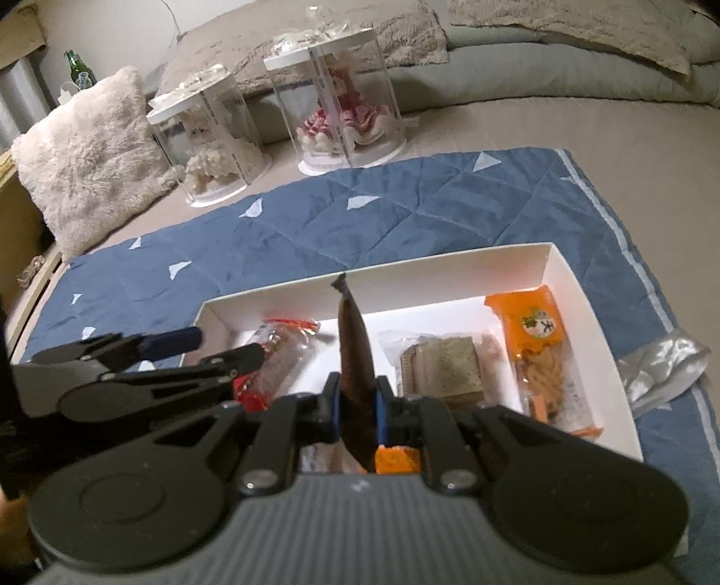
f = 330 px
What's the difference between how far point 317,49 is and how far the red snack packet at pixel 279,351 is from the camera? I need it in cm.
7.9 cm
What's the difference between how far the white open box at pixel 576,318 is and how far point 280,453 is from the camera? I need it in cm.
14.6 cm
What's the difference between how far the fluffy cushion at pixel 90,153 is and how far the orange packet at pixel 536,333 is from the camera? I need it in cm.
26.8 cm
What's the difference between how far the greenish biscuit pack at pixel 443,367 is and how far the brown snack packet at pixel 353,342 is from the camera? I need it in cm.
9.9 cm
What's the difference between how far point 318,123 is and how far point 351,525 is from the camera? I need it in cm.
45.4 cm
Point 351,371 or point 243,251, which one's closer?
point 351,371
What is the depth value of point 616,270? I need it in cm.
25.5 cm
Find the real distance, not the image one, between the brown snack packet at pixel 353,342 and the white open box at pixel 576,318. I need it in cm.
18.9 cm
